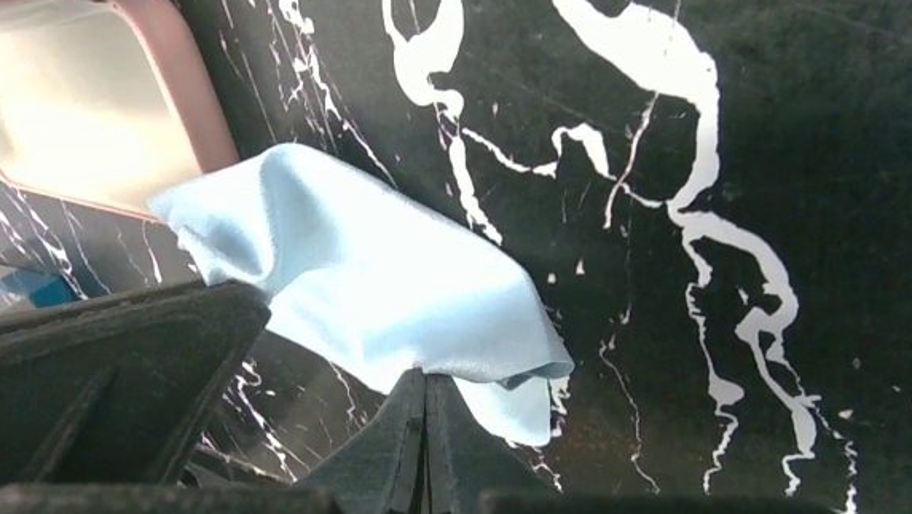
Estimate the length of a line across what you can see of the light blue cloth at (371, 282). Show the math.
Physical span ≈ 10.6 cm
Opposite edges: (190, 182), (546, 379)
Span in the image = √((546 − 190)² + (379 − 182)²) = 407 px
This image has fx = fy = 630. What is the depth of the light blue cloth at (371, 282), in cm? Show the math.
Depth = focal length × physical span ÷ span in the image = 630 × 10.6 ÷ 407 = 16.4 cm
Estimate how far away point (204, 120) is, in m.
0.17
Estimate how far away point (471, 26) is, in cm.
11.8
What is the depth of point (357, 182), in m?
0.15
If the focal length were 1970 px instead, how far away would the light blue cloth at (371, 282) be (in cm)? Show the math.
Depth = focal length × physical span ÷ span in the image = 1970 × 10.6 ÷ 407 = 51.3 cm
